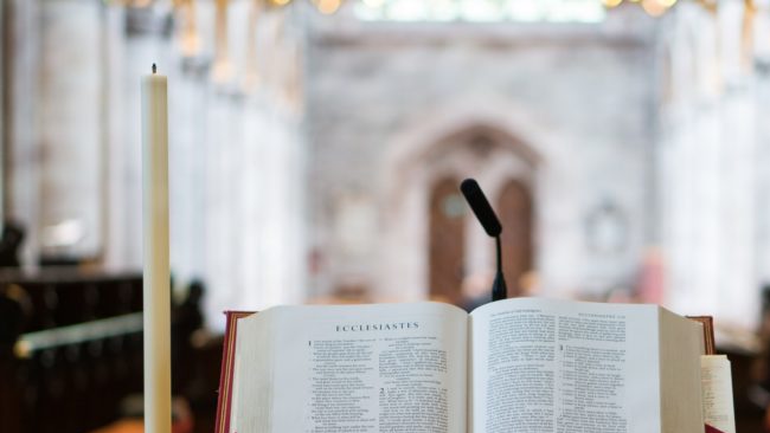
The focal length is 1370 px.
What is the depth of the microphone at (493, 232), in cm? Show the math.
Edge pixels: (472, 178), (506, 298)
True span across the line of sight ~ 18.6 cm
Span in pixels = sqrt((506 - 472)**2 + (298 - 178)**2) = 125 px
Depth = focal length * true span / span in pixels = 1370 * 18.6 / 125 = 203.9 cm
